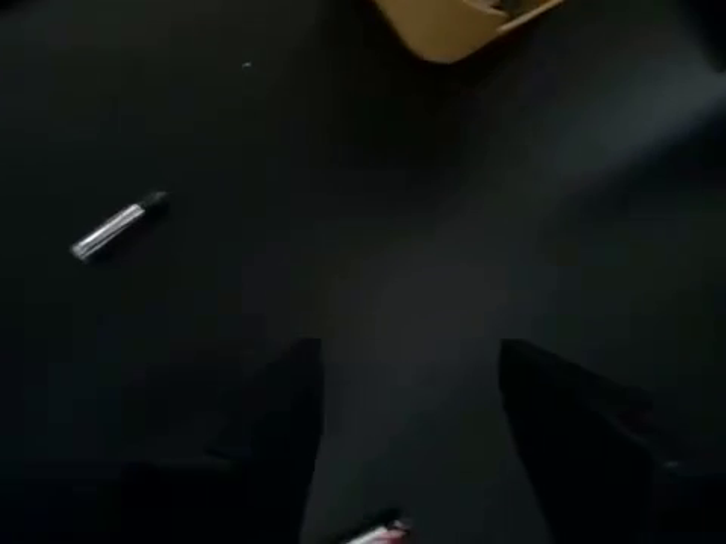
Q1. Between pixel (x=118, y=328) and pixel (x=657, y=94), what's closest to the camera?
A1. pixel (x=118, y=328)

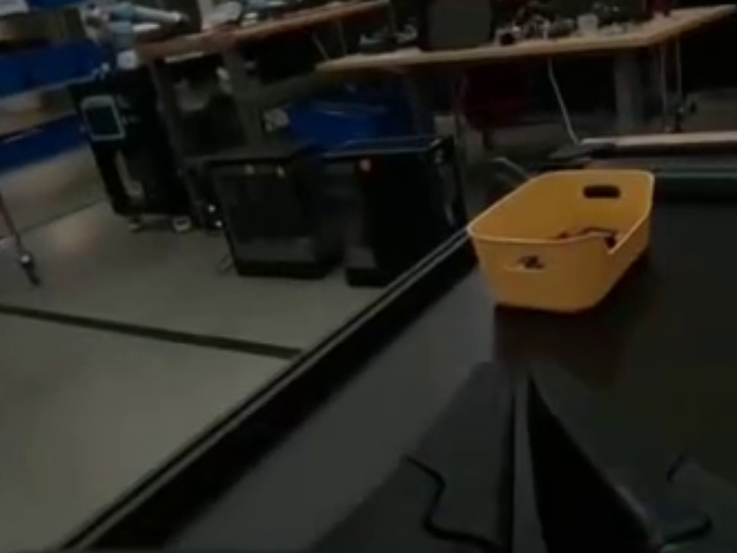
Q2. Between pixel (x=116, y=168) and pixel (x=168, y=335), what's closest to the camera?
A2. pixel (x=168, y=335)

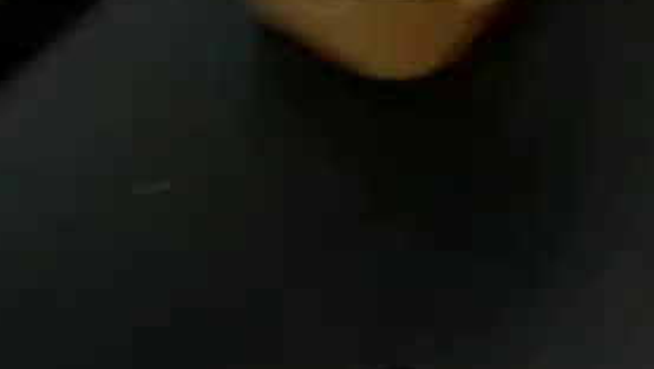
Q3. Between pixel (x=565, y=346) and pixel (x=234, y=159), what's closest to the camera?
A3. pixel (x=565, y=346)

